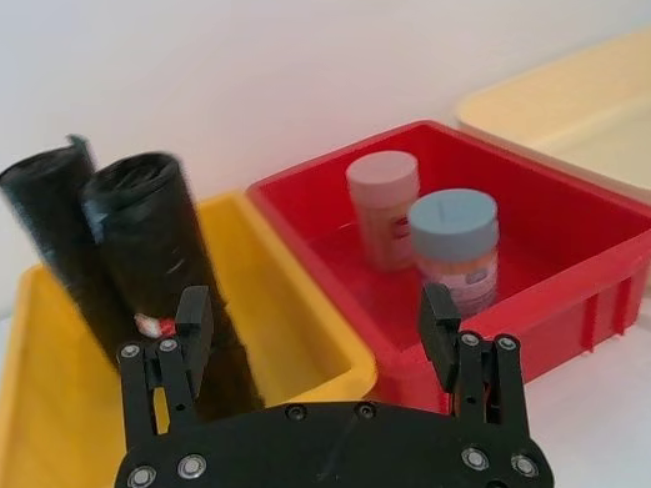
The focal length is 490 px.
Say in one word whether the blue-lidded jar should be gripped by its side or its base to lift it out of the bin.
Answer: Side
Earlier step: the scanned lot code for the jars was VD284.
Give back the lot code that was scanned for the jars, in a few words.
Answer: Lot code VD284.
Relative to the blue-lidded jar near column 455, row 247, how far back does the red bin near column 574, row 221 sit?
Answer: The additional distance from the camera to the red bin near column 574, row 221, beyond the blue-lidded jar near column 455, row 247, is 4.8 cm.
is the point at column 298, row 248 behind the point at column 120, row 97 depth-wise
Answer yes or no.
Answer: no
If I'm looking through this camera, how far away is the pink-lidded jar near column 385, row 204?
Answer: From the look of it, the pink-lidded jar near column 385, row 204 is 38.2 cm from the camera.
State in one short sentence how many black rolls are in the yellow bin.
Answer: There are two black rolls in the yellow bin.
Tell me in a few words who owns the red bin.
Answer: Can't tell from the photo.
